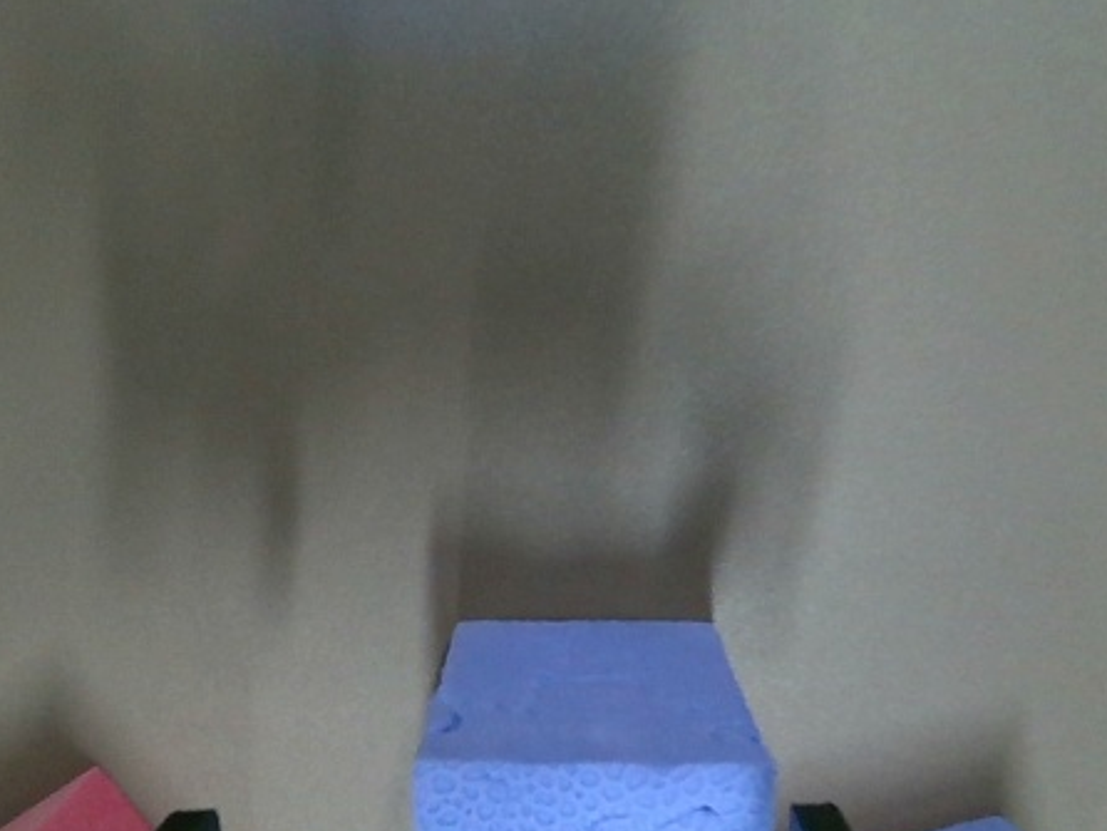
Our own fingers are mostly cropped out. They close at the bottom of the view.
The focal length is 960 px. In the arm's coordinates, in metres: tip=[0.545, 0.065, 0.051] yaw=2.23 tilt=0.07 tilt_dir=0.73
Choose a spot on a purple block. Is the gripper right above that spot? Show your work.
Purple block: at (596, 775)
Spot straight below the gripper: (508, 819)
Offset right in the image: about 0.015 m
Offset up in the image: about 0.010 m
Image right, in the arm's axes = (cos(yaw), sin(yaw)) = (cos(2.23), sin(2.23)) = (-0.612, 0.790)
Image up, in the arm's axes = (-sin(yaw), cos(yaw)) = (-0.790, -0.612)
Move = offset right * image right + offset up * image up = 0.015 * (-0.612, 0.790) + 0.010 * (-0.790, -0.612) = (-0.017, 0.006) m
Target = tip + move = (0.545, 0.065) + (-0.017, 0.006) = (0.528, 0.071) m
Distance to move = sqrt((-0.017)^2 + 0.006^2) = 0.018 m
Lined up (within 0.02 m)? 0.018 < 0.02, so yes
